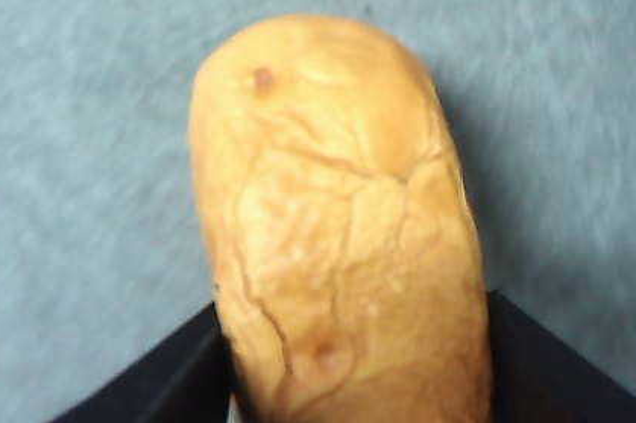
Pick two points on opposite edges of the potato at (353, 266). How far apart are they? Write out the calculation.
True size ≈ 4.2 cm
Edge pixels: (214, 292), (478, 243)
Size in pixels = sqrt((478 - 214)^2 + (292 - 243)^2) = 269 px
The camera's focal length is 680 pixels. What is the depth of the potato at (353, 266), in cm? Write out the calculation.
Depth = focal length * true size / size in pixels = 680 * 4.2 / 269 = 10.6 cm
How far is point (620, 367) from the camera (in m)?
0.150
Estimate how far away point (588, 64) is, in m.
0.159
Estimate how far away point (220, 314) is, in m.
0.107
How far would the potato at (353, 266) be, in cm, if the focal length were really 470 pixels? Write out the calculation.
Depth = focal length * true size / size in pixels = 470 * 4.2 / 269 = 7.3 cm
